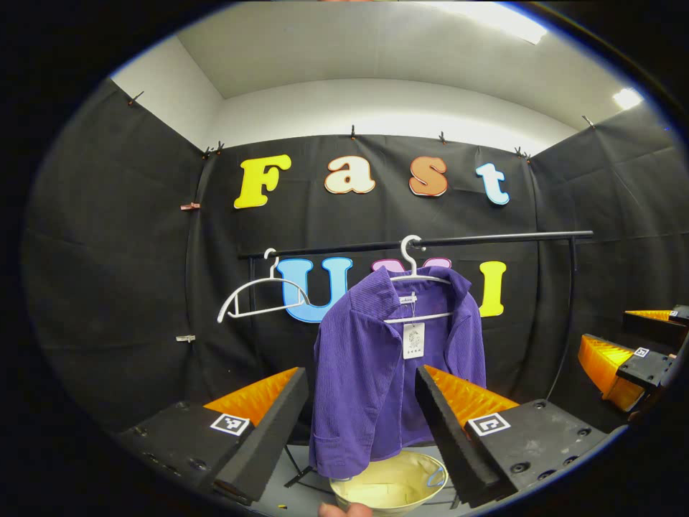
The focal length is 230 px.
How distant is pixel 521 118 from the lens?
101.9 cm

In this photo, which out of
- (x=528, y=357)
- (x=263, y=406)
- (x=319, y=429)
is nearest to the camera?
(x=263, y=406)

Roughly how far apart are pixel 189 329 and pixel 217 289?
0.958ft

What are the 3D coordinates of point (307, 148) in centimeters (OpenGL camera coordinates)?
(-20.3, 64.9, -106.8)

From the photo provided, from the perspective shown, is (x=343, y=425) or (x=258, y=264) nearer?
(x=343, y=425)

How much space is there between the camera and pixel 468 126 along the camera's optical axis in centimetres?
105.9

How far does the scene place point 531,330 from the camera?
32.94 inches

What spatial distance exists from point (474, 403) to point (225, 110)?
209.5 cm

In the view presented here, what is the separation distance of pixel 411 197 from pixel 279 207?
0.617 meters

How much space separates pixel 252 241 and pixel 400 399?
3.029 ft

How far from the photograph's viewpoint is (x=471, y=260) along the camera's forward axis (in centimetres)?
89.8

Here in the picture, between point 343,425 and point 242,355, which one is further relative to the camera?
point 242,355

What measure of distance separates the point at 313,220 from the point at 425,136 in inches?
33.05

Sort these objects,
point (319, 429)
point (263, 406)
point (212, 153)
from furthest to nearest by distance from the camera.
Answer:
point (212, 153) > point (319, 429) > point (263, 406)

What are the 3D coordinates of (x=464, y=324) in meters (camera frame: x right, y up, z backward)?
(0.260, -0.165, -0.432)

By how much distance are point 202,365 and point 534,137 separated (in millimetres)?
2630

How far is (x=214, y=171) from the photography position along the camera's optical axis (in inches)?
41.94

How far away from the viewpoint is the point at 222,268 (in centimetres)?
99.5

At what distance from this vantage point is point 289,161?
1055 mm

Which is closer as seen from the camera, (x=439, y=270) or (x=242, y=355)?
(x=439, y=270)

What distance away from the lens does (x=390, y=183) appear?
1011mm

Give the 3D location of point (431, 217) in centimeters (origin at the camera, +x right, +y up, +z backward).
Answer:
(39.3, 21.5, -97.2)

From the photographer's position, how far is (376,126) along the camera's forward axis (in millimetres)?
1134
